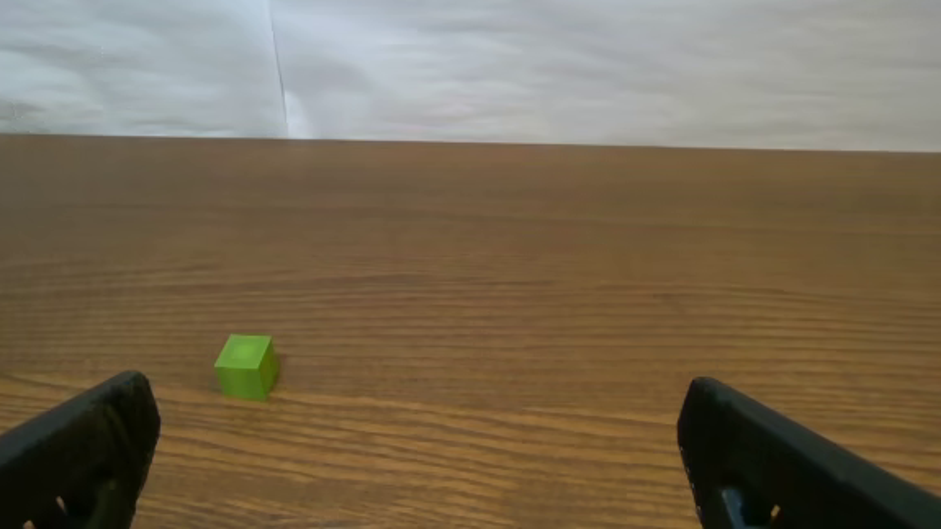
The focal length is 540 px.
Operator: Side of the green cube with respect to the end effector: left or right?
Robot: left
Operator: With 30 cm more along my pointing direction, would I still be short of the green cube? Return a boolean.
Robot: False
